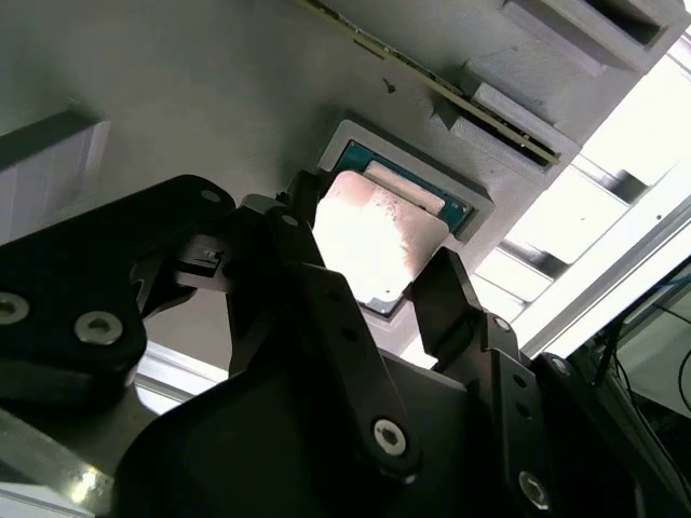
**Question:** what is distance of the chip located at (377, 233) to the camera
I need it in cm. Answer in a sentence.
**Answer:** The depth of the chip located at (377, 233) is 14.6 centimeters.

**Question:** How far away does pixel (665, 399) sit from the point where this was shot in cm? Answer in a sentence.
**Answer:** Pixel (665, 399) is at a depth of 121.7 centimeters.

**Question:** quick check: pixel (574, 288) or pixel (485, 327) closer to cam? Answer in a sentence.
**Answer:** For pixel (574, 288) versus pixel (485, 327), closer to the camera is pixel (485, 327).

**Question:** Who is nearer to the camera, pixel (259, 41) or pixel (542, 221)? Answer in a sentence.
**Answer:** Of pixel (259, 41) and pixel (542, 221), the camera is closer to pixel (259, 41).

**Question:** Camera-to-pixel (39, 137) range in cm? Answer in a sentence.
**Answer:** Pixel (39, 137) lies at roughly 12.1 centimeters from the camera.

